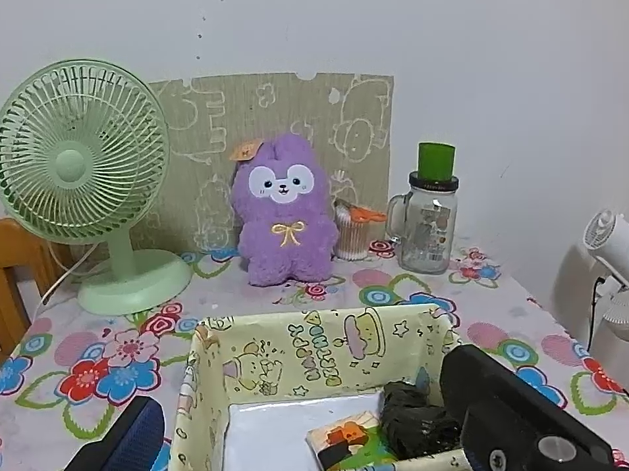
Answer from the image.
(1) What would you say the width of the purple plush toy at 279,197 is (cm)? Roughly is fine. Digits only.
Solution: 12
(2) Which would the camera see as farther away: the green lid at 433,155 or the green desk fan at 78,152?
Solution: green lid
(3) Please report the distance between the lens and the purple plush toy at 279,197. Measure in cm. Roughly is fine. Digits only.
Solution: 54
